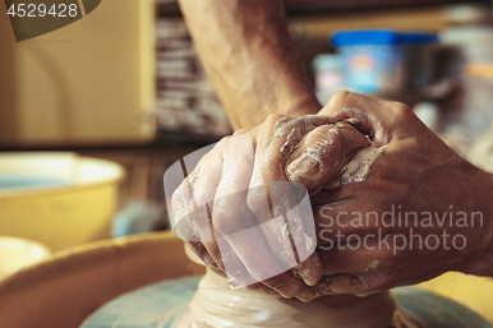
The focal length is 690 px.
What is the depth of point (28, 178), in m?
1.10
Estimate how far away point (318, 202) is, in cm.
41.4
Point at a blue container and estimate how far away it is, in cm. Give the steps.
Location: (372, 60)
Edge pixels: (336, 32), (402, 86)
Size in pixels = sqrt((402 - 336)^2 + (86 - 32)^2) = 85 px
Physical size: about 15.2 cm
Depth = focal length * physical size / size in pixels = 690 * 15.2 / 85 = 123.4 cm
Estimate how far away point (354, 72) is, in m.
1.26
